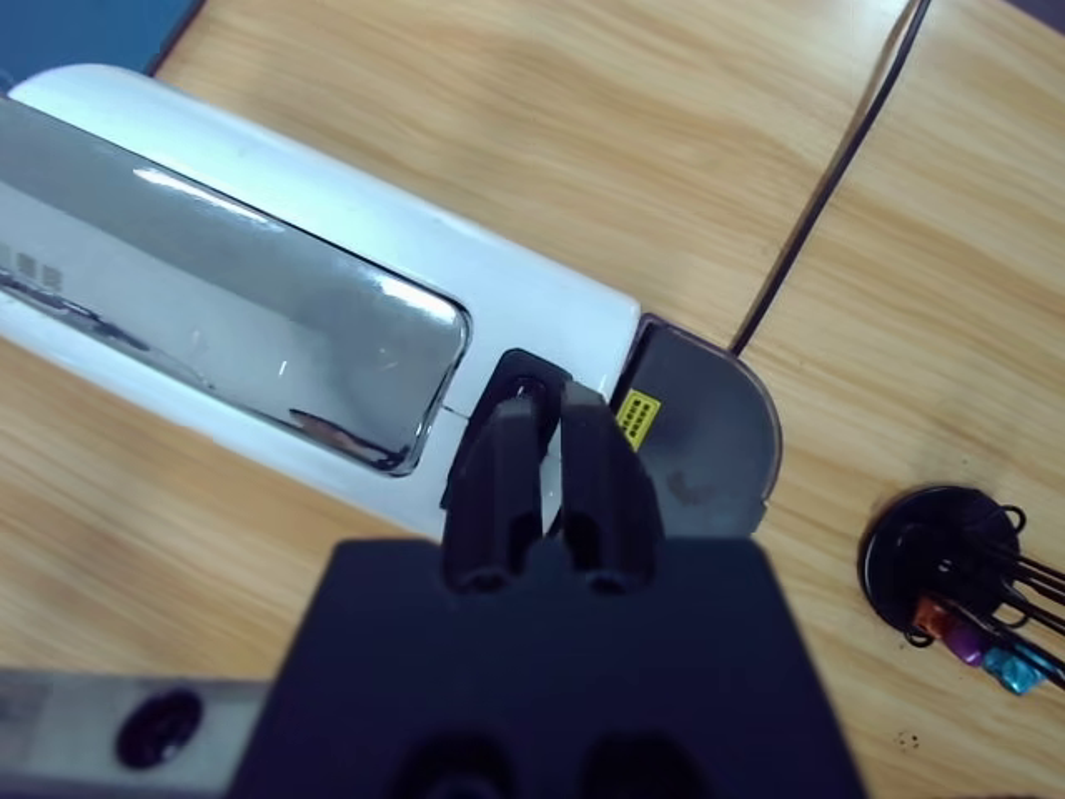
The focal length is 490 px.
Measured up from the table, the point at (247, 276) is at 0.220 m.
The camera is 0.347 m above the table.
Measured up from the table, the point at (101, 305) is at 0.220 m.
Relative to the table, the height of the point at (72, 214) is 0.222 m.
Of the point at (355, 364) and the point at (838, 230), the point at (838, 230) is lower.
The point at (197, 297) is 0.221 m above the table.
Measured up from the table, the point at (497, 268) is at 0.208 m.
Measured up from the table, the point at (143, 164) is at 0.217 m.
